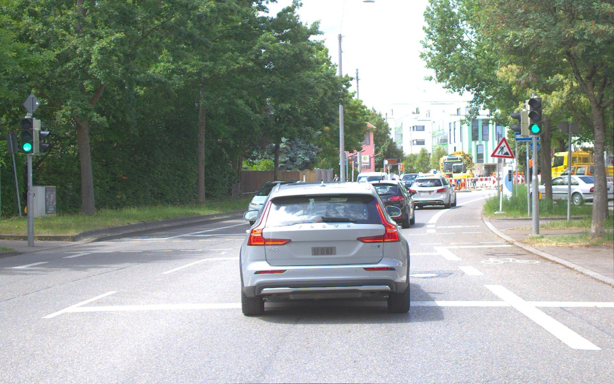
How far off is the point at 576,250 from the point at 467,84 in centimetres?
1692

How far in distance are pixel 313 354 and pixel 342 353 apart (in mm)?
256

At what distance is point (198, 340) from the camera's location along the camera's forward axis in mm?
10500

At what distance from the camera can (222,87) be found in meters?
46.1

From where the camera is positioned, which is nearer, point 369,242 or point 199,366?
point 199,366

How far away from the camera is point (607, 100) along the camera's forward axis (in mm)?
23015

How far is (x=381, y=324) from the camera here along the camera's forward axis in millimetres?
11429

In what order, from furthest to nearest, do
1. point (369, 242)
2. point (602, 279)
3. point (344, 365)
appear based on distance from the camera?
point (602, 279), point (369, 242), point (344, 365)

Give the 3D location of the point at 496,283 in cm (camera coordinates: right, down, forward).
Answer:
(271, 134, 1552)

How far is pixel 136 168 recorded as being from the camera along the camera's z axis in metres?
49.0

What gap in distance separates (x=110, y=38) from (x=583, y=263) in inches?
754

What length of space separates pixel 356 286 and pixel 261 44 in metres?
35.1

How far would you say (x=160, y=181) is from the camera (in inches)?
2023

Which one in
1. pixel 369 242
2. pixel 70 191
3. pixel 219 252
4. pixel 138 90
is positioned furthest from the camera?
pixel 70 191

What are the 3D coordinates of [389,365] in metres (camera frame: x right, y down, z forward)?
(0.70, 1.45, 8.99)

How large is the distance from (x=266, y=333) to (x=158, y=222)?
82.5ft

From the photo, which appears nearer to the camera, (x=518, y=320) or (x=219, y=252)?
(x=518, y=320)

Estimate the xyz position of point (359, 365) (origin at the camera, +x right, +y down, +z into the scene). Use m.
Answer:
(0.45, 1.43, 8.90)

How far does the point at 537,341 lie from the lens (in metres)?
10.2

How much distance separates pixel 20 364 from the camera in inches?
371

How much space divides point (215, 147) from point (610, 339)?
147 ft

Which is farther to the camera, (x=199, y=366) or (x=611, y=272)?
(x=611, y=272)

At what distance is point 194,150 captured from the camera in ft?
181
